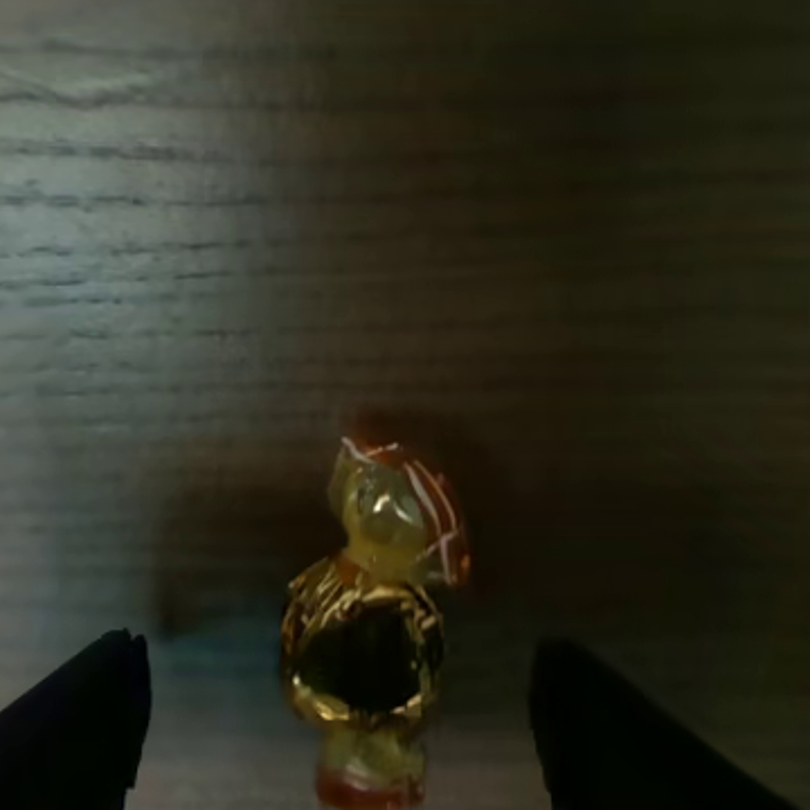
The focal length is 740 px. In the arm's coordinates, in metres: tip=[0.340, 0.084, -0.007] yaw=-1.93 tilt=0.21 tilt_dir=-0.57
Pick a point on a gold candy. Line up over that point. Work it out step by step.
Gold candy: pixel (365, 642)
Going straight down, the gripper lands at: (351, 638)
Gap right in the image ≈ 0.001 m
Gap up in the image ≈ 0.007 m
Image right, in the arm's axes = (cos(yaw), sin(yaw)) = (cos(-1.93), sin(-1.93)) = (-0.352, -0.936)
Image up, in the arm's axes = (-sin(yaw), cos(yaw)) = (0.936, -0.352)
Move = gap right · image right + gap up · image up = 0.001 · (-0.352, -0.936) + 0.007 · (0.936, -0.352) = (0.006, -0.003) m
New position = tip + move = (0.340, 0.084) + (0.006, -0.003) = (0.346, 0.081) m
Distance to move = √(0.006² + (-0.003)²) = 0.007 m
Lined up to begin with (within 0.02 m)? 0.007 < 0.02, so yes
